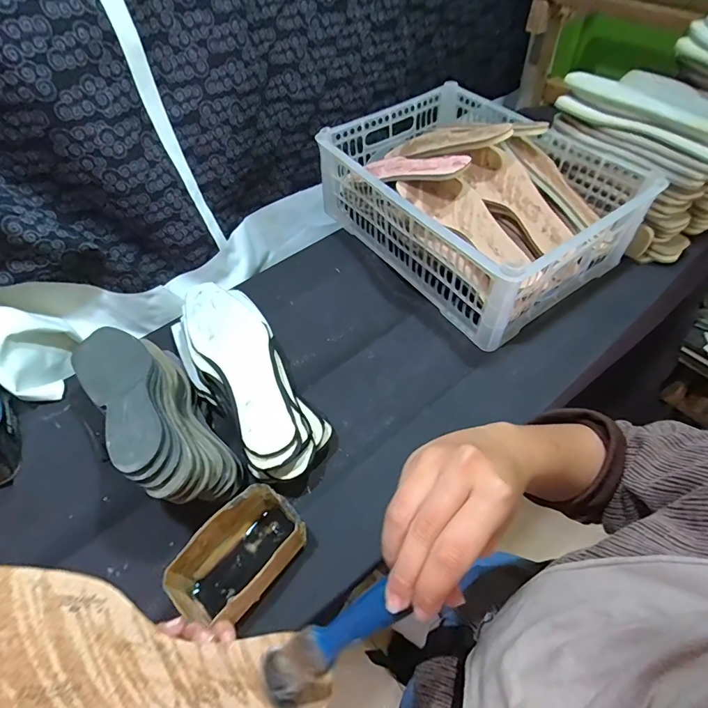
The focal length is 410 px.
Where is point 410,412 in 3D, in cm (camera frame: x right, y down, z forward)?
(7.4, 7.8, 53.7)

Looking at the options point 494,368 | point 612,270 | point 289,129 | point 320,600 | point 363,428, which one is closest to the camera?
point 320,600

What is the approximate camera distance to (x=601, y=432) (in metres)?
0.356

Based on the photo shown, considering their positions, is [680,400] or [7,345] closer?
[7,345]

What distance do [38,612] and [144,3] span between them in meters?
0.703

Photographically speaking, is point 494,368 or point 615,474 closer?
point 615,474

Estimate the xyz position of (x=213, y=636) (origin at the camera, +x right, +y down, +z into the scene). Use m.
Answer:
(-0.091, 0.183, 0.264)

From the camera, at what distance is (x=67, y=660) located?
21.1 centimetres

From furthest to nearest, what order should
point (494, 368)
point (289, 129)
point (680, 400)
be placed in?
point (680, 400), point (289, 129), point (494, 368)

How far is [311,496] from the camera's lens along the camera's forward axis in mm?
472

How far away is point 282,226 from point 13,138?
1.641ft

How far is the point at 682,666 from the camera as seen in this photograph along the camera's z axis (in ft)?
0.627

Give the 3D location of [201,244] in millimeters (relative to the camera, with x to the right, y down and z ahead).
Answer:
(-286, -206, 765)

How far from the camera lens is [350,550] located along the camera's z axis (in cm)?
44.3

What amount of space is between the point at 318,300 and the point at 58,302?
1.333 feet

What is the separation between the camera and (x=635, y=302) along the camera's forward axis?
65.9 centimetres

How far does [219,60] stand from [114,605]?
2.454ft

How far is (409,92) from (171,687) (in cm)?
105.0

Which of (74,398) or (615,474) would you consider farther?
(74,398)

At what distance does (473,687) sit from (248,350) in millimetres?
394

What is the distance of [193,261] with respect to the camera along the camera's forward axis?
77.5cm

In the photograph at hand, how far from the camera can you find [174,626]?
24.9 centimetres

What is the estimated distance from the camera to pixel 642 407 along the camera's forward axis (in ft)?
3.546
